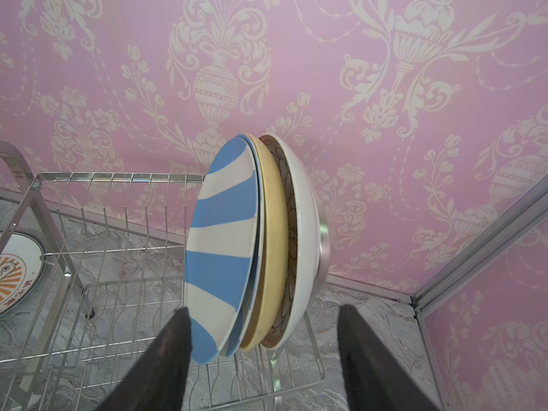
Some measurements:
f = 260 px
**Which is nearer to the fingers' tips: the brown floral plate near column 292, row 226 or the blue-white striped plate near column 219, row 241?**
the brown floral plate

